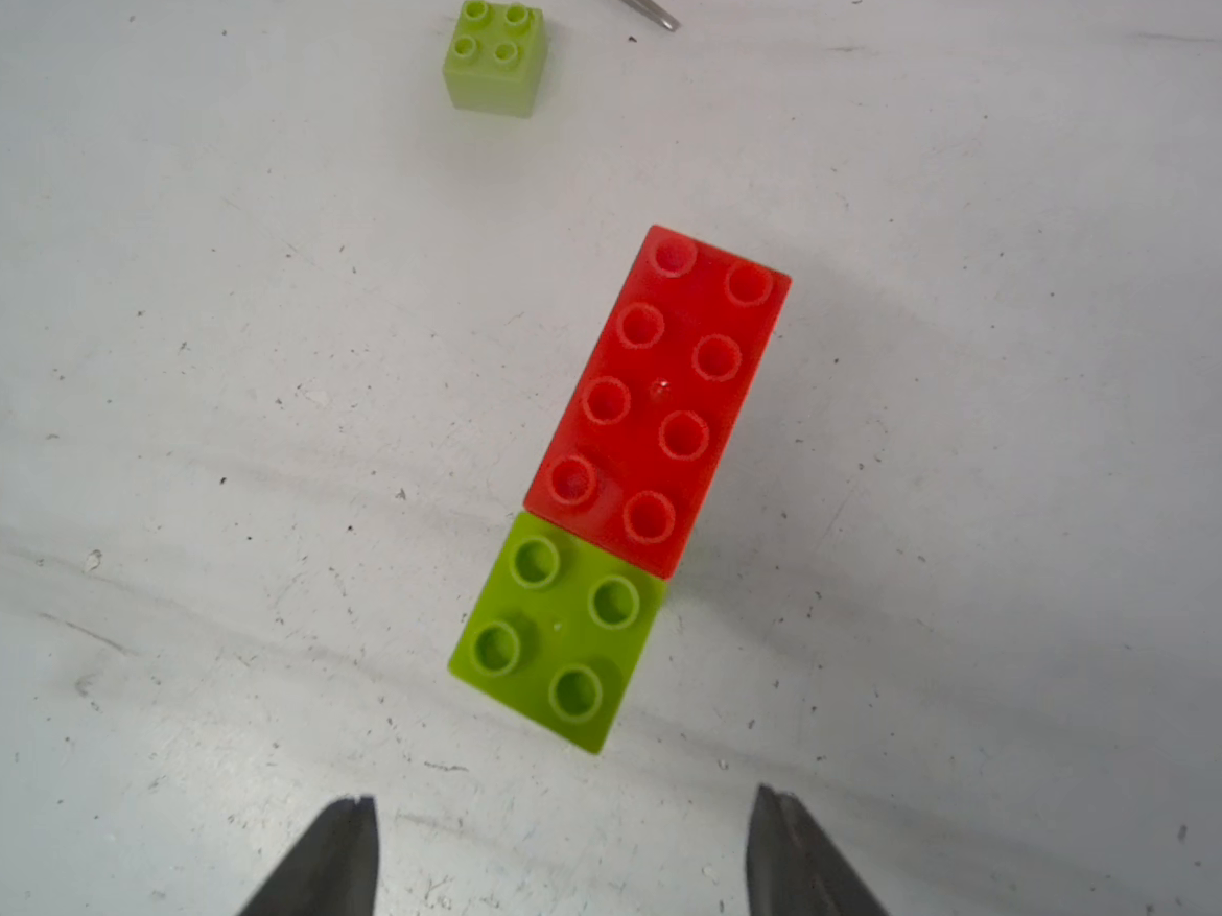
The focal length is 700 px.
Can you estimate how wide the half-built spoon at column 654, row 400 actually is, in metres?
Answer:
It measures about 0.03m.
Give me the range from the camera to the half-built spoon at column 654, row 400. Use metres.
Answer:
It's about 0.14m away.
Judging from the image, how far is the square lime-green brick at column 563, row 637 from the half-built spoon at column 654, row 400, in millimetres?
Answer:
The distance is about 46mm.
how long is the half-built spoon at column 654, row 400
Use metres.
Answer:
My estimate is 0.09m.
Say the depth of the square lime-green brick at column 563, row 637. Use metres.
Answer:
Somewhere near 0.13m.
